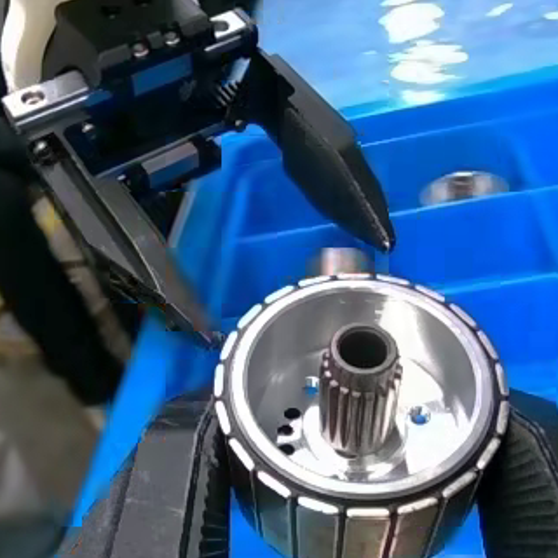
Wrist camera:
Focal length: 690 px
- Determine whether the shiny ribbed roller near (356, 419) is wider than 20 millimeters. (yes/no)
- yes
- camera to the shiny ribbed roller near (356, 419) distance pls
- about 0.079 meters
